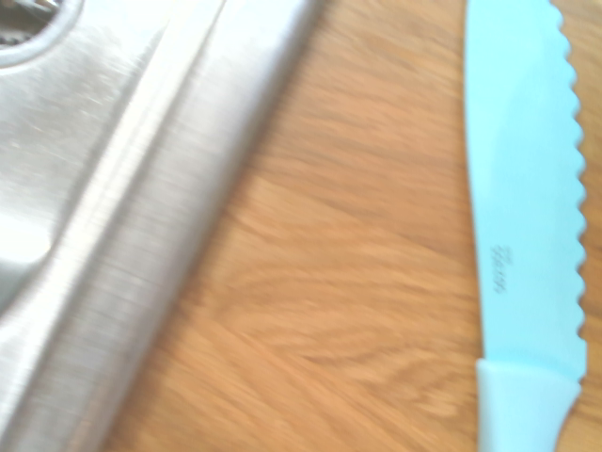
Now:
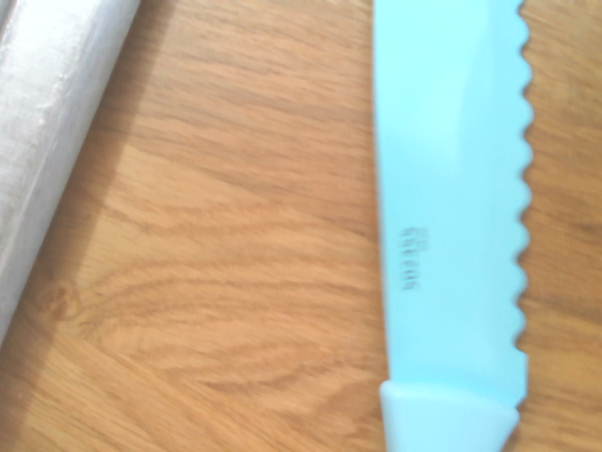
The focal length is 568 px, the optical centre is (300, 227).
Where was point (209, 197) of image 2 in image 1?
[317, 217]
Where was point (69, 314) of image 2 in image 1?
[204, 301]
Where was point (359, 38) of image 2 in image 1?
[439, 103]
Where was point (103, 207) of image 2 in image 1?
[237, 222]
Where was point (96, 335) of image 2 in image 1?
[225, 317]
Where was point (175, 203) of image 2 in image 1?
[291, 221]
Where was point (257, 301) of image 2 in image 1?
[348, 298]
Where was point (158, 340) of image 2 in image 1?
[272, 323]
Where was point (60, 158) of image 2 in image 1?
[217, 186]
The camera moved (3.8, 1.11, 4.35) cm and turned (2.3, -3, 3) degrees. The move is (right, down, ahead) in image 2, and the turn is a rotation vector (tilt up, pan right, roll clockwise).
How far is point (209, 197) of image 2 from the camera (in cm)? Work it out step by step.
Same point in image 1: (317, 217)
Lens distortion: small
With the camera's turn undone = (317, 217) rotated by (-2.3, 3, -3) degrees = (347, 238)
Shift in x = 347 − 209 = 138 px
Pixels from centre = 347 − 300 = 47 px
Depth = (focal length × move right − pixels from centre × move ahead) / shift = (568 × 3.8 − 47 × 4.35) / 138 = (2158.4 − 204.45) / 138 = 1953.95 / 138 = 14.2 cm
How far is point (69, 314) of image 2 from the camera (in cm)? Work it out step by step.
Same point in image 1: (204, 301)
Lens distortion: small
With the camera's turn undone = (204, 301) rotated by (-2.3, 3, -3) degrees = (238, 328)
Shift in x = 238 − 69 = 169 px
Pixels from centre = 238 − 300 = -62 px
Depth = (focal length × move right − pixels from centre × move ahead) / shift = (568 × 3.8 − (-62) × 4.35) / 169 = (2158.4 − (-269.7)) / 169 = 2428.1 / 169 = 14.4 cm
